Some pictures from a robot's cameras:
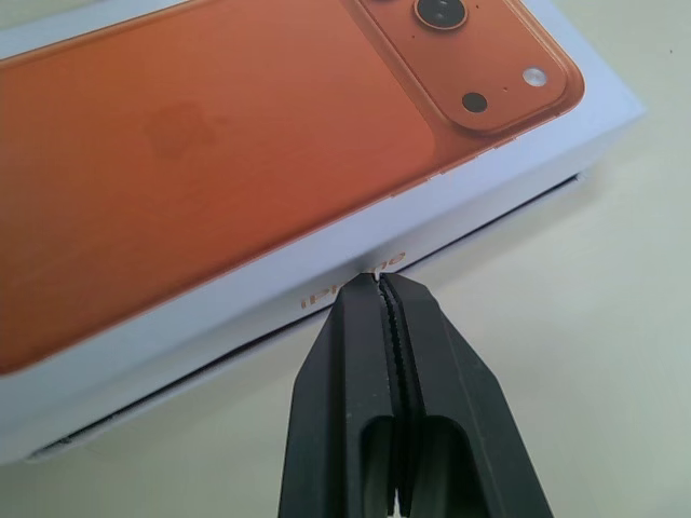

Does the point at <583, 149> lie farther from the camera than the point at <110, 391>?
yes
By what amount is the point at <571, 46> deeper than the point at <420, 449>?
5.3 cm
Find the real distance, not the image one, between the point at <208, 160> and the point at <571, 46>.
10.0 cm
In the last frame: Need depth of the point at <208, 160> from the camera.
9.4 cm
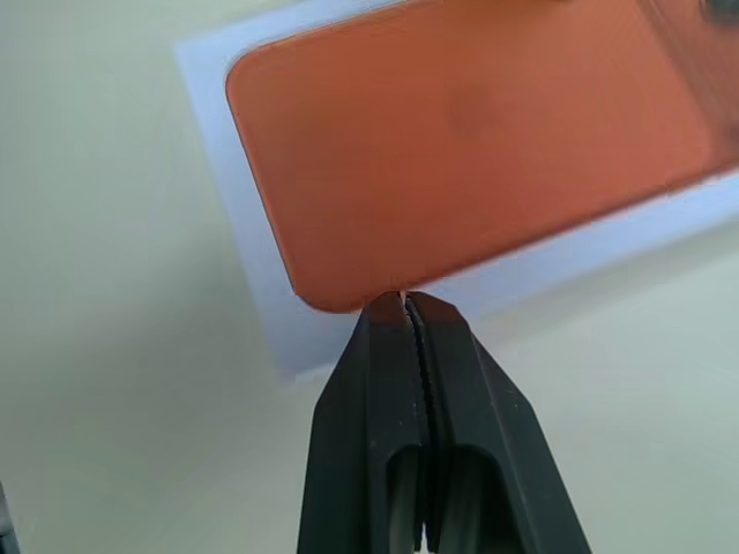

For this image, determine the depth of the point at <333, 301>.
10.7 cm
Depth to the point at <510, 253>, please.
11.3 cm
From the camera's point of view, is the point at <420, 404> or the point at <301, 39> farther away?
the point at <301, 39>
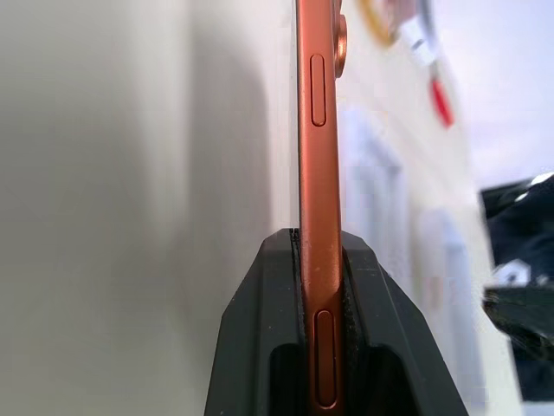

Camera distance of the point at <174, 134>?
13.1 cm
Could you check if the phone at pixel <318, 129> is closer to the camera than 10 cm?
yes
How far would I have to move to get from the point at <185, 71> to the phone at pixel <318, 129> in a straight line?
9.0 cm
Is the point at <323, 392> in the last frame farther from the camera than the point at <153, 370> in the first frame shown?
no
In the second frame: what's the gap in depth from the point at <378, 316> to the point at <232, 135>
4.4 cm
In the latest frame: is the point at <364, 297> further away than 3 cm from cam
yes
